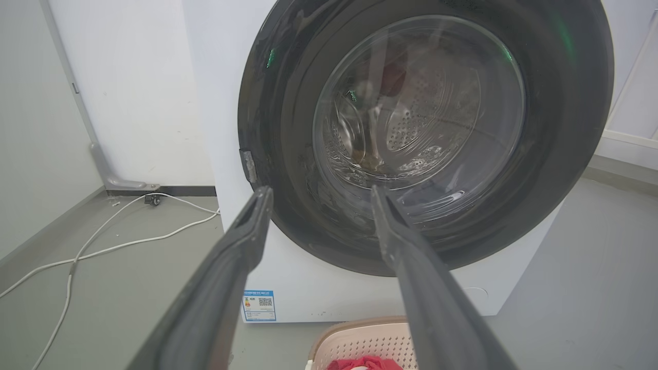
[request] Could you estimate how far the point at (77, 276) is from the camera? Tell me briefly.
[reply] Close to 0.715m.
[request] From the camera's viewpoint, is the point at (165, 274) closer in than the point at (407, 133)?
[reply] No
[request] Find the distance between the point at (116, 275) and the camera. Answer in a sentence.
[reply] I'd say 0.730m.
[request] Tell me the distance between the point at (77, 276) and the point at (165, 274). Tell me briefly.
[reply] Around 0.268m, point to point.
